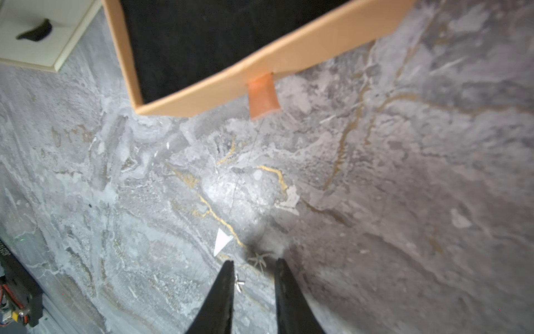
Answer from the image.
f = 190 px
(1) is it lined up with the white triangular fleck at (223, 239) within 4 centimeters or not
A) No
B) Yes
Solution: B
